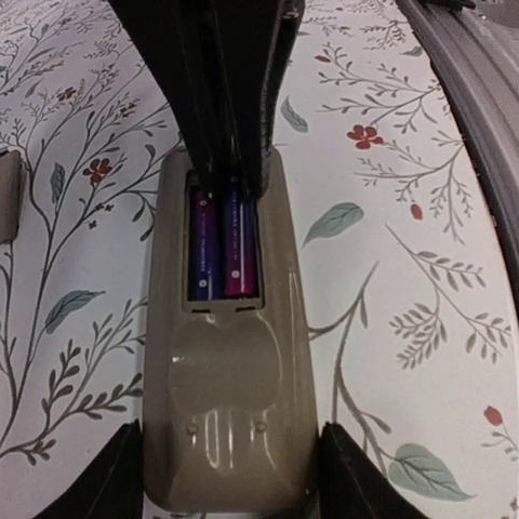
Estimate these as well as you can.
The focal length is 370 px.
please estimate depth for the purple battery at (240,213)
11.6 centimetres
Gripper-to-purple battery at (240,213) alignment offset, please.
0.3 centimetres to the right, 4.9 centimetres up
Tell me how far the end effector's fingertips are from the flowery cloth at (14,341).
9.1 centimetres
